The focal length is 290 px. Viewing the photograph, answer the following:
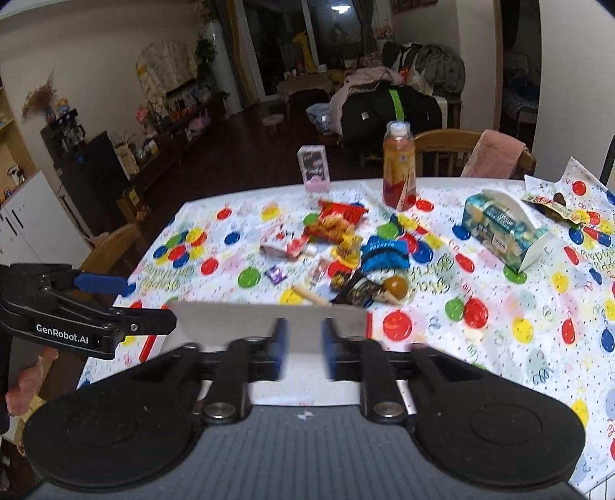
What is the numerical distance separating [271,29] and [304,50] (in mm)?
703

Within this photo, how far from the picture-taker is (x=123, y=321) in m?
0.151

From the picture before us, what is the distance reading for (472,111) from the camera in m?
1.708

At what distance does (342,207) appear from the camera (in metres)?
0.542

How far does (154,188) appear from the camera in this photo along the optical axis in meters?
2.768

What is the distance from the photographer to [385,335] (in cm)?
39.6

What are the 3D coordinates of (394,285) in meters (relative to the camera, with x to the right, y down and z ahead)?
(0.140, 0.044, 0.430)

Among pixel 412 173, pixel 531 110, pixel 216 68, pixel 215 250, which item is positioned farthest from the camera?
pixel 216 68

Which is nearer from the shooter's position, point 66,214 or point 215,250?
point 215,250

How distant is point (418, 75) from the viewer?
1.737 meters

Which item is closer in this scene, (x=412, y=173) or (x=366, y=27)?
(x=412, y=173)

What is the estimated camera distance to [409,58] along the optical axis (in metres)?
2.197

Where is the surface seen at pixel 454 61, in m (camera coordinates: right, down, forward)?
(1.047, -1.361, 1.460)

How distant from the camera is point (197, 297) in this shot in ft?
1.696

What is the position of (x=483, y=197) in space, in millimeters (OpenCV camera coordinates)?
(336, -110, 458)

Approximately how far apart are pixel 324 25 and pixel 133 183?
12.555ft

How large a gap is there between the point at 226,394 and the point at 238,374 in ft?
0.033

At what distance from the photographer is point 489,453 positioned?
0.118 feet

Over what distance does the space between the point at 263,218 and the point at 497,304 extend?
0.519m

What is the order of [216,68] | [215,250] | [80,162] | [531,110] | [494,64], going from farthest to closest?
[216,68] → [531,110] → [80,162] → [494,64] → [215,250]

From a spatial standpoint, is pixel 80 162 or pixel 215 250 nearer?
pixel 215 250

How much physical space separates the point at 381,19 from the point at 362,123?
328.4 cm

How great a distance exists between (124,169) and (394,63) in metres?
3.010
